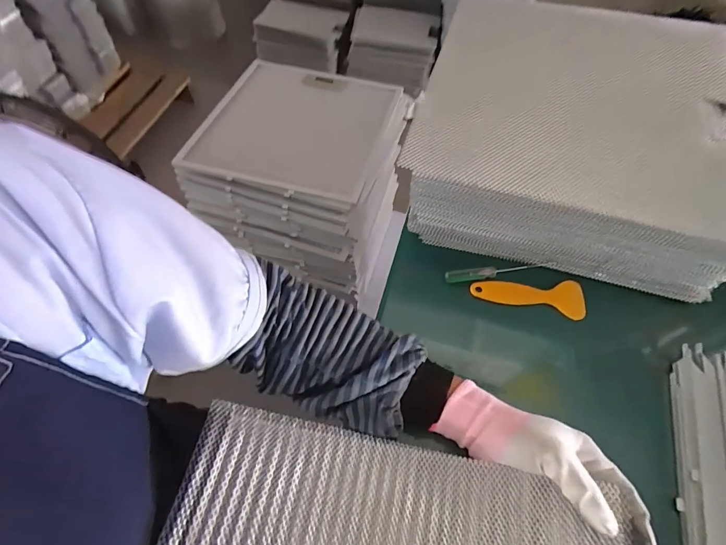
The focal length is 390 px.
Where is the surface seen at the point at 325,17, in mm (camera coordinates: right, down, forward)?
(-152, -1036, 1581)

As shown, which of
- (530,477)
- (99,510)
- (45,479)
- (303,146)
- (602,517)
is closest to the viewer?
(45,479)

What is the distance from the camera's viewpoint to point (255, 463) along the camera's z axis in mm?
300

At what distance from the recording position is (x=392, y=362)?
337 millimetres

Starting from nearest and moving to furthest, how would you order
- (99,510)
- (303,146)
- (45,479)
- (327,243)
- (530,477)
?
(45,479), (99,510), (530,477), (327,243), (303,146)

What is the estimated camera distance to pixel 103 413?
246mm

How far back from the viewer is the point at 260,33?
1.461 m

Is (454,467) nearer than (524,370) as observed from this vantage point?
Yes

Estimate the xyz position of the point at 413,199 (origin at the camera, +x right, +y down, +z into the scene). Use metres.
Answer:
(0.056, -0.080, 0.426)

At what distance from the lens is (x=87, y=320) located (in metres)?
0.234

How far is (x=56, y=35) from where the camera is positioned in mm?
1352

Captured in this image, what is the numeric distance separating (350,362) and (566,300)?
0.267 m

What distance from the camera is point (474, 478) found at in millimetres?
315

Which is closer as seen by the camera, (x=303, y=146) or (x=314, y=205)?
(x=314, y=205)

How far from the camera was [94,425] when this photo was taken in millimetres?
238

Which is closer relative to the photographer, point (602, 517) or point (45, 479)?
point (45, 479)

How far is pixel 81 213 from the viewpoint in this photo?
8.03 inches

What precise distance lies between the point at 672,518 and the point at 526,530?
0.156m

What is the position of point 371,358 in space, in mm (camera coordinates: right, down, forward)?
(8, 77, 345)

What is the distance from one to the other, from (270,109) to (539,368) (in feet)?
2.680

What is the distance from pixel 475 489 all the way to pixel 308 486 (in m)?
0.133

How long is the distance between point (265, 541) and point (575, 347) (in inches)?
20.38

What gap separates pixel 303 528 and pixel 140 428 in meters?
0.139
